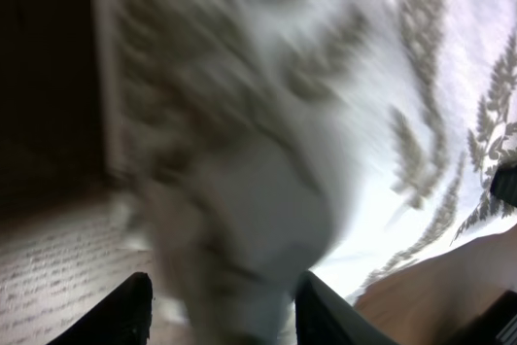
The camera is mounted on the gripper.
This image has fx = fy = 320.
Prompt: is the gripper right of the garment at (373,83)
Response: no

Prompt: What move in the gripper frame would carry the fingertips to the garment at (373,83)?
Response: 9.3 cm to the right / 4.0 cm up / 11.9 cm forward

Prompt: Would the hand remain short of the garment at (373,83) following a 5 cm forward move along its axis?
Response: yes

